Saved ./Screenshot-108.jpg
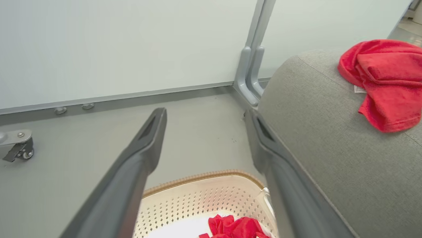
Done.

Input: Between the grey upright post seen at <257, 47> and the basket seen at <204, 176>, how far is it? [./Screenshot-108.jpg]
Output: 57.2 cm
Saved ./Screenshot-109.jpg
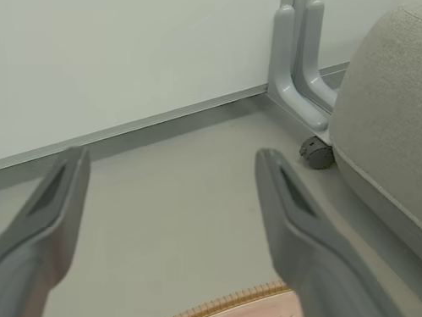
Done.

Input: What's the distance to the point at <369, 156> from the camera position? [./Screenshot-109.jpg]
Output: 57.6 cm
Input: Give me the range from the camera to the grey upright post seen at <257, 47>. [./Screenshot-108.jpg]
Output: 77.1 cm
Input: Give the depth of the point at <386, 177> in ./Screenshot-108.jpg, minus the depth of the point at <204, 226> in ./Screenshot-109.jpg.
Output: -31.3 cm
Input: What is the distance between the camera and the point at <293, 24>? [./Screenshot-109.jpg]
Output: 76.7 cm
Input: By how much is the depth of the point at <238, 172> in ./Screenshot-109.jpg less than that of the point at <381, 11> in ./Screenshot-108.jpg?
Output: 17.7 cm
